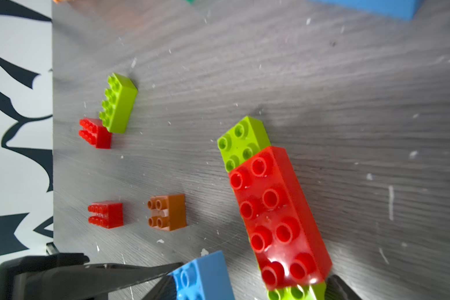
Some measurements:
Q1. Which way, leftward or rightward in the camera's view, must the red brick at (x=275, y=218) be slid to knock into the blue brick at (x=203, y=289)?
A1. leftward

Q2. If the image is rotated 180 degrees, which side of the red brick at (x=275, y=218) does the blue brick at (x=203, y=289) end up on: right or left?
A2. right

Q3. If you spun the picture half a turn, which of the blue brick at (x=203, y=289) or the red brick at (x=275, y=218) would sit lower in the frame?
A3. the red brick

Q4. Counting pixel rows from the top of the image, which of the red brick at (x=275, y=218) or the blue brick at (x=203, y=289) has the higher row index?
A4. the blue brick

